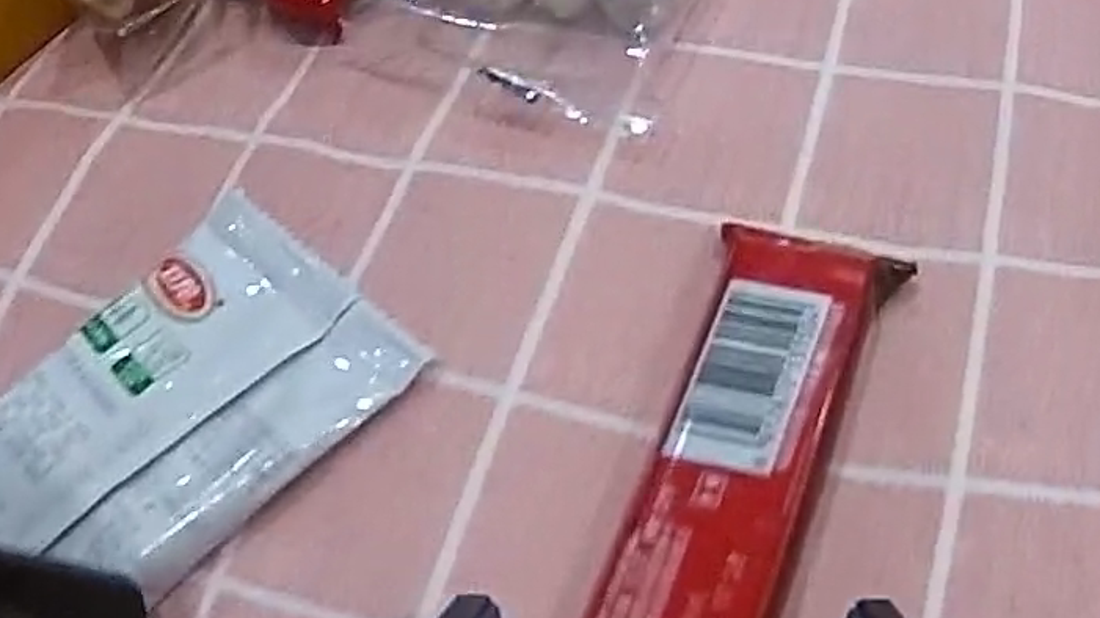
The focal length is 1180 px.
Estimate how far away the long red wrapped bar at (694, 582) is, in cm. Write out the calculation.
Actual span ≈ 2.6 cm
Endpoints: (613, 550), (779, 617)
Span in pixels = sqrt((779 - 613)^2 + (617 - 550)^2) = 179 px
Distance = focal length * actual span / span in pixels = 1180 * 2.6 / 179 = 17.1 cm
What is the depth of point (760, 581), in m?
0.167
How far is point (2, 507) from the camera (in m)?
0.184
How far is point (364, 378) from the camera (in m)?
0.202
